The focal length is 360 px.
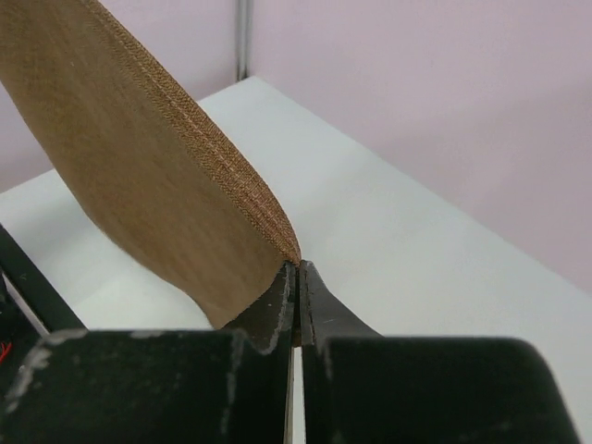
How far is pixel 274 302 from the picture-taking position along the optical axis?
0.097m

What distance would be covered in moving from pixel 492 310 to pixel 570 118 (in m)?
0.352

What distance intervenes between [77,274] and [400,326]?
557 mm

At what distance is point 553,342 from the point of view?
2.083 ft

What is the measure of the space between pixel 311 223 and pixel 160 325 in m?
0.333

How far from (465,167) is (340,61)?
1.197 ft

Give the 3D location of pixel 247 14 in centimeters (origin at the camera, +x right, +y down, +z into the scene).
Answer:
(-12.6, -52.5, 92.0)

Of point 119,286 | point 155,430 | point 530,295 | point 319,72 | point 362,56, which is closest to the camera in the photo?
point 155,430

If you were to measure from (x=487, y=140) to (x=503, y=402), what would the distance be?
0.772 metres

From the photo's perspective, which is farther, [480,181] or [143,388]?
[480,181]

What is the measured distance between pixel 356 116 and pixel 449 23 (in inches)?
11.48

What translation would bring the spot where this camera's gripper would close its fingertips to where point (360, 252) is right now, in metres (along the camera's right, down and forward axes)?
(0.124, 0.046, 0.552)

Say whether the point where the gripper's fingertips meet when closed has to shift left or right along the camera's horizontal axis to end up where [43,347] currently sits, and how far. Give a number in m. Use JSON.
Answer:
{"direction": "left", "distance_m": 0.023}

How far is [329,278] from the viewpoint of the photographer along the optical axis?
0.658 meters

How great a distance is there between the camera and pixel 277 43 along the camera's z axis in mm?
919

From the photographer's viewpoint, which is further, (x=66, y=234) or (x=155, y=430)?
(x=66, y=234)

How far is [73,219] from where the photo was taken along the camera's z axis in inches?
26.32

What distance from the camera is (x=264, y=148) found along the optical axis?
2.768ft

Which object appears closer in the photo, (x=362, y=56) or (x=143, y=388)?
(x=143, y=388)

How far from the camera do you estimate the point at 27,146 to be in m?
0.708

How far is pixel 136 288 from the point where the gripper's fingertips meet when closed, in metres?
0.539

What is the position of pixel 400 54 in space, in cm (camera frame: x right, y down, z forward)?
(20.7, -33.1, 71.9)

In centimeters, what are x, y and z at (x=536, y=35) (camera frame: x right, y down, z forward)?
(37.4, -28.7, 55.6)

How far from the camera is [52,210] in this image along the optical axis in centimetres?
67.5

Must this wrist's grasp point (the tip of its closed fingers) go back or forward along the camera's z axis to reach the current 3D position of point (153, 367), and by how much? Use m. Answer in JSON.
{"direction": "back", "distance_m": 0.117}

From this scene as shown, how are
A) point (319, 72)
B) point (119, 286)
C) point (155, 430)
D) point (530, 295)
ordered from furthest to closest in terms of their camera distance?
1. point (319, 72)
2. point (530, 295)
3. point (119, 286)
4. point (155, 430)

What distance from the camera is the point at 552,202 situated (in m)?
0.673
